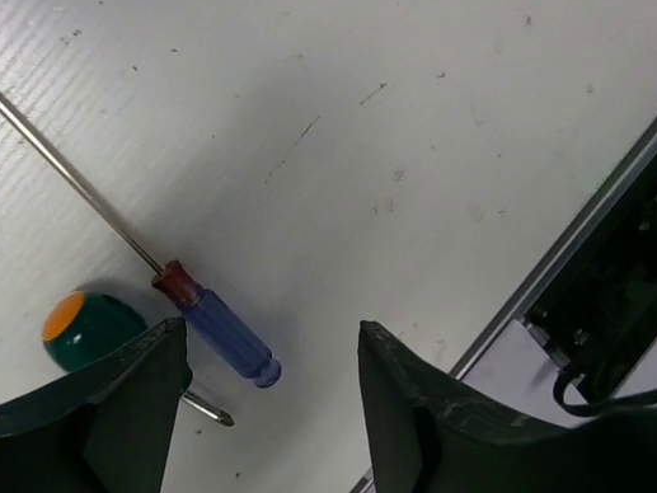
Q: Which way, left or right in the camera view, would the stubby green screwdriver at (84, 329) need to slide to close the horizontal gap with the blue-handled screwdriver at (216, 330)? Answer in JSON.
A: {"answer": "right"}
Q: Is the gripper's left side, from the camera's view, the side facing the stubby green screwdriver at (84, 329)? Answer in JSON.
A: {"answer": "yes"}
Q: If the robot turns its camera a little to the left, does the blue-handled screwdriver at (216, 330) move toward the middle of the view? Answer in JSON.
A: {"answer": "yes"}
